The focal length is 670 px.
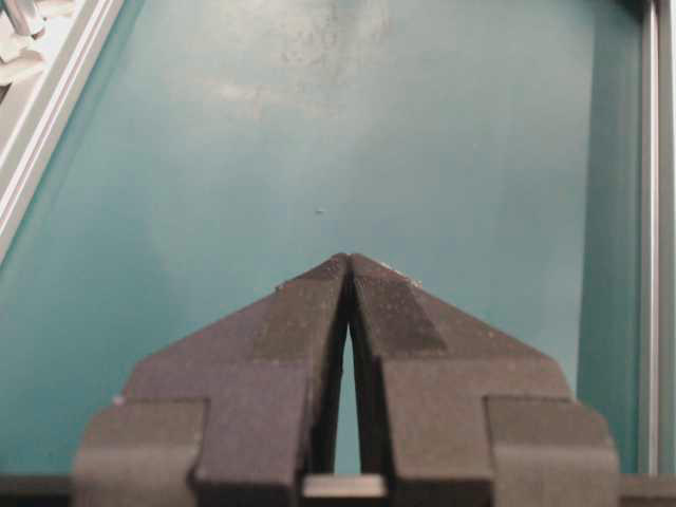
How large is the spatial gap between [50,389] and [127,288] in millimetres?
44

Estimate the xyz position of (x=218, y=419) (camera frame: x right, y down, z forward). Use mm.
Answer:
(-12, 18, 72)

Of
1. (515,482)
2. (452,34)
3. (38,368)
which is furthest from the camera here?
(452,34)

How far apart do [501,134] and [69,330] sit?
0.625 feet

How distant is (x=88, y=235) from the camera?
257mm

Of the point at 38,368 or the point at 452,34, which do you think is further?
the point at 452,34

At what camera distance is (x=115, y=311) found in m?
0.244

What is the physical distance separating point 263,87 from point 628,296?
17.2 centimetres

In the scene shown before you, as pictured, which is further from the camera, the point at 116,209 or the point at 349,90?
the point at 349,90

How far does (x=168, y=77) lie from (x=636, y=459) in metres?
0.237

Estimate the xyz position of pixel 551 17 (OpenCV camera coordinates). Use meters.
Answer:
(0.107, -0.110, 0.319)

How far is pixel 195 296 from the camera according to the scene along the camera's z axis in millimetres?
249

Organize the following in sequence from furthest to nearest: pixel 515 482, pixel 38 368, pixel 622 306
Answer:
pixel 622 306 > pixel 38 368 > pixel 515 482

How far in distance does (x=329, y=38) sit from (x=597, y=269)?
15.4cm

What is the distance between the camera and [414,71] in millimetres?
300

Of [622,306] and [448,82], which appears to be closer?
[622,306]

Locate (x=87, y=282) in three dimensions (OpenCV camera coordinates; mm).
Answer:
(-88, 12, 249)

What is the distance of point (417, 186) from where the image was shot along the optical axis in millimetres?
274

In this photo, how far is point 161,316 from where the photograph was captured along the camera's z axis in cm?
24.5

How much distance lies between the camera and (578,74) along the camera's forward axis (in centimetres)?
30.5

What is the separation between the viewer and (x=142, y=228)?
0.850 ft

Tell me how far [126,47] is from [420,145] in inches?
5.38

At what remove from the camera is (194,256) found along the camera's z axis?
0.256 m
